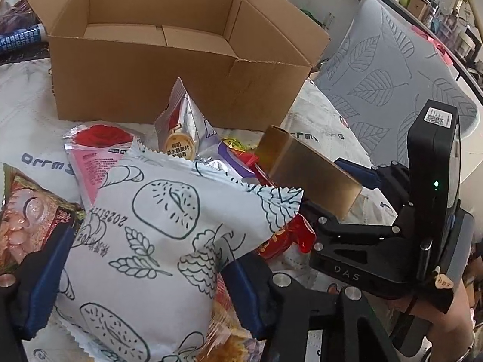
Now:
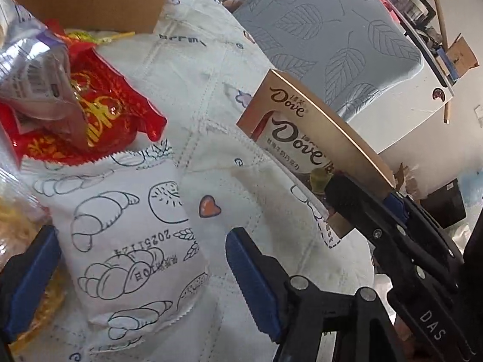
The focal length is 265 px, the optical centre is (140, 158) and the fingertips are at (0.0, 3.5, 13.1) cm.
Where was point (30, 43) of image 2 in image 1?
[229, 167]
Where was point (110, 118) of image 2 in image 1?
[277, 234]
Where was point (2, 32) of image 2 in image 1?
[194, 148]
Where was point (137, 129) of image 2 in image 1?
[292, 242]
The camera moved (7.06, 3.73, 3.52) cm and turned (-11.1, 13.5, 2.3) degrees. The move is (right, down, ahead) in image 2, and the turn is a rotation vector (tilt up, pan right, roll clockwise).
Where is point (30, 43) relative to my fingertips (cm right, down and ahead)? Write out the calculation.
Same point in image 1: (229, 167)
Lens distortion: too large to triangulate
Depth by eye ≈ 12.5 cm
Right of the camera ≈ -6.0 cm
Down from the camera ≈ -6.2 cm
From the fingertips = (right, down, depth) - fingertips = (-6.0, -6.2, 12.5) - (0.0, 3.5, 13.1) = (-6.0, -9.7, -0.6) cm
Is that point where the fingertips would close? no
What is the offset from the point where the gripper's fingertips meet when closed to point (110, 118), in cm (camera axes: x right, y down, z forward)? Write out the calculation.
Same point in image 1: (277, 234)
Lens distortion: too large to triangulate
Depth by eye ≈ 14.6 cm
Right of the camera = (x - centre x) * depth / focal length = (110 - 140) * 14.6 / 265 = -1.7 cm
Down from the camera = (y - centre y) * depth / focal length = (118 - 158) * 14.6 / 265 = -2.2 cm
From the fingertips = (right, down, depth) - fingertips = (-1.7, -2.2, 14.6) - (0.0, 3.5, 13.1) = (-1.7, -5.7, 1.5) cm
Is that point where the fingertips would close? no
